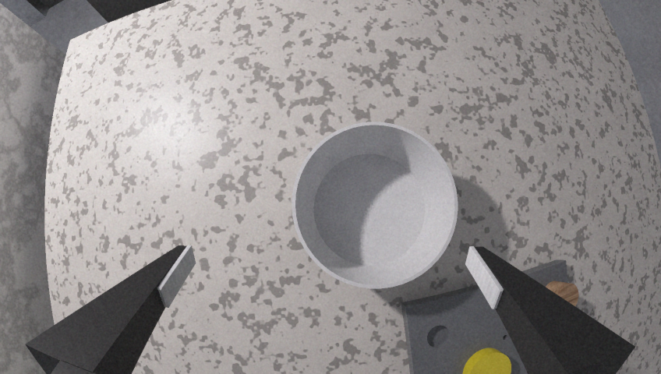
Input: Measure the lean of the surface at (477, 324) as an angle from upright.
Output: 90 degrees.
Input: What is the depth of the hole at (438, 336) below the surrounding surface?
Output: 0.6cm.
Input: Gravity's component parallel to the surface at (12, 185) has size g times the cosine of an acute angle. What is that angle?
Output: 0 degrees.
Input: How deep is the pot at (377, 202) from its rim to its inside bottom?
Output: 4.3cm.
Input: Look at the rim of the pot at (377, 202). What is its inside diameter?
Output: 10.8cm.
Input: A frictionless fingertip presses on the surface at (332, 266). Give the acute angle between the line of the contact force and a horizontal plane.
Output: 12 degrees.
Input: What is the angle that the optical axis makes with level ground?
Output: 81 degrees.
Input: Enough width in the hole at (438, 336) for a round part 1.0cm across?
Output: Yep.
